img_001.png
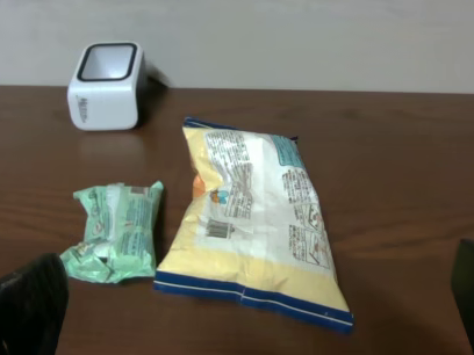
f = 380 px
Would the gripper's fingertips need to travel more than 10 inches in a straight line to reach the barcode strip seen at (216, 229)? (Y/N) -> N
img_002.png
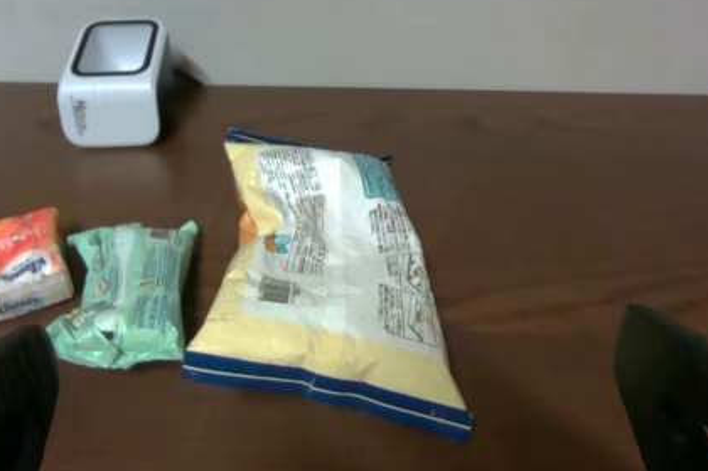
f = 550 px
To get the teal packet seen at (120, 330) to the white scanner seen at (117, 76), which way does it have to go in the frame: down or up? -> up
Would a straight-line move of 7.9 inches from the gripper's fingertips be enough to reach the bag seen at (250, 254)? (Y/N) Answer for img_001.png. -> Y
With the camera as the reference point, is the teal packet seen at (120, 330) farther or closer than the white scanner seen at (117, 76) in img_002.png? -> closer
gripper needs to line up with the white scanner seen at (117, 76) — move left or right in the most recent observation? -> left
